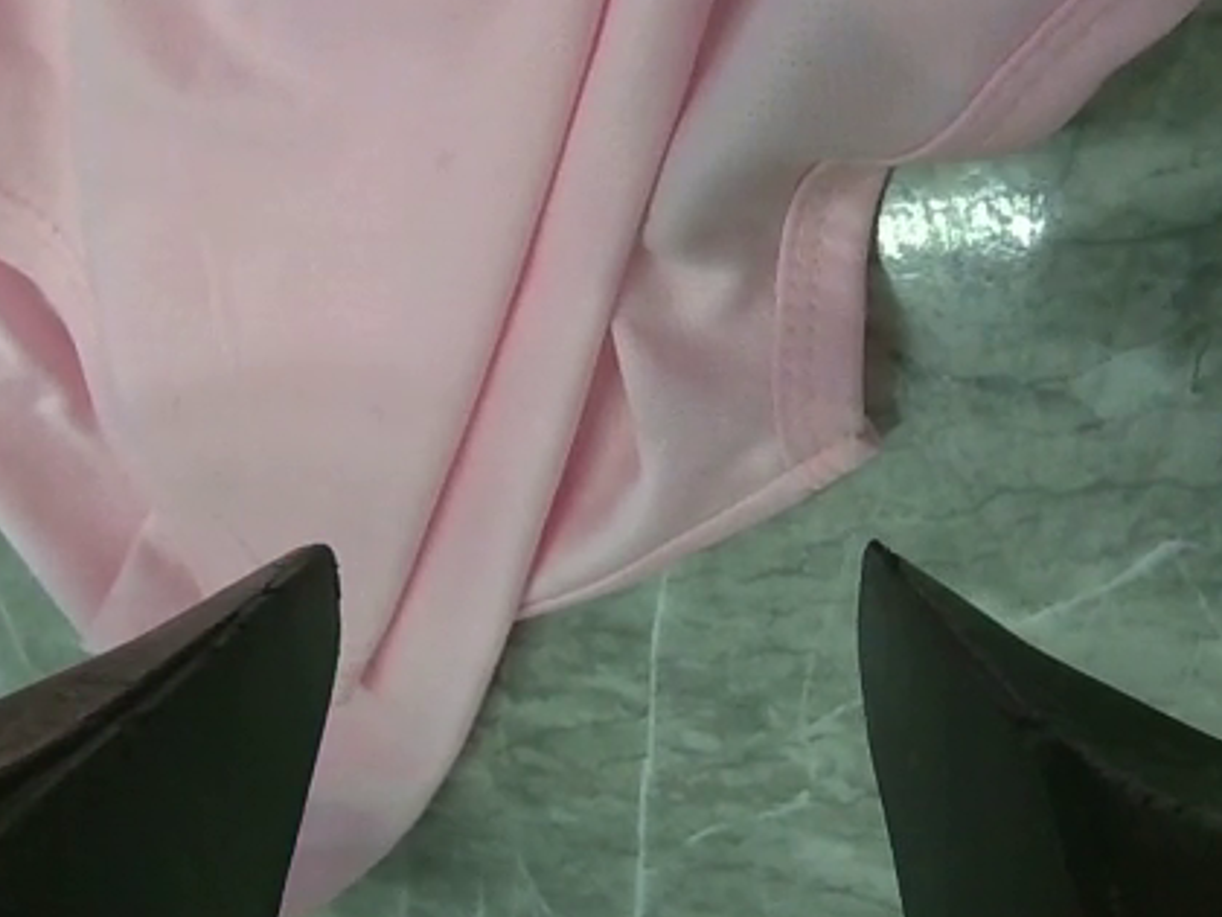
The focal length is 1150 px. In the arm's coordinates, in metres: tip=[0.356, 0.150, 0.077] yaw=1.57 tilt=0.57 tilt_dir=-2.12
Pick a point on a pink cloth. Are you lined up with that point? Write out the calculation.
Pink cloth: at (350, 144)
Spot straight below the gripper: (745, 405)
Offset right in the picture ~ -0.070 m
Offset up in the picture ~ 0.033 m
Picture right, in the arm's axes = (cos(yaw), sin(yaw)) = (cos(1.57), sin(1.57)) = (0.001, 1.000)
Picture up, in the arm's axes = (-sin(yaw), cos(yaw)) = (-1.000, 0.001)
Move = offset right * picture right + offset up * picture up = -0.070 * (0.001, 1.000) + 0.033 * (-1.000, 0.001) = (-0.033, -0.070) m
New position = tip + move = (0.356, 0.150) + (-0.033, -0.070) = (0.323, 0.080) m
Distance to move = sqrt((-0.033)**2 + (-0.070)**2) = 0.077 m
Lined up (within 0.02 m)? 0.077 >= 0.02, so no
